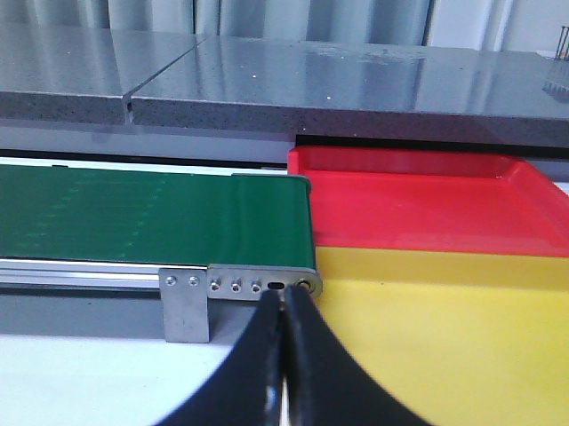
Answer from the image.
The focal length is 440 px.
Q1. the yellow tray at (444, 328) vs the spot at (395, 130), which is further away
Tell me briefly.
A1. Farther: the spot at (395, 130)

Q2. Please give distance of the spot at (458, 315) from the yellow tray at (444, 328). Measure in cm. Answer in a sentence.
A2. That's roughly 2.3 centimeters.

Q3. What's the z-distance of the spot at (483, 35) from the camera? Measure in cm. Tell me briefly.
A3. Roughly 110.4 centimeters from the viewpoint.

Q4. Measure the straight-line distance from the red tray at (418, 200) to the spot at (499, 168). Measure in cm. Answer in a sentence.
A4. I get 14.5 centimeters.

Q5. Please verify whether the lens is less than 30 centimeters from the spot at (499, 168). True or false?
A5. False.

